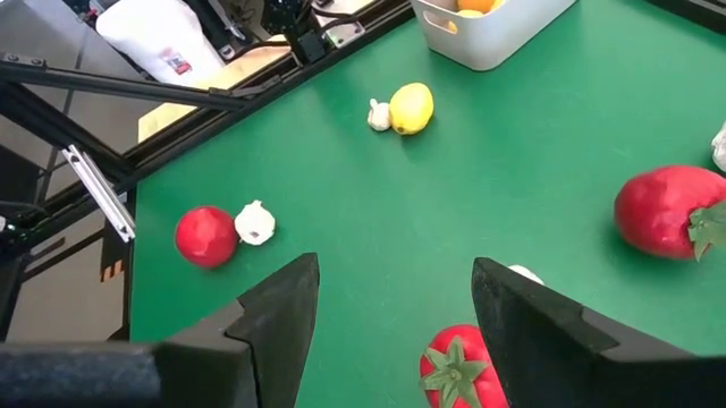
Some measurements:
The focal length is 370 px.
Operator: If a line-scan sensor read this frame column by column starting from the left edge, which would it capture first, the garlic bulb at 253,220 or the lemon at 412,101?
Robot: the garlic bulb
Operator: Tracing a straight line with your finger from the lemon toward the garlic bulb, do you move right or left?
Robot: left
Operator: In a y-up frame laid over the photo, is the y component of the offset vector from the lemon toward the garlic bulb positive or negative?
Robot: negative
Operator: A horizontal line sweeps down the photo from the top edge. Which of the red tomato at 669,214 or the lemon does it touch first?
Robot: the lemon
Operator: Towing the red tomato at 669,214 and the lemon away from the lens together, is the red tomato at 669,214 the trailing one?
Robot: yes
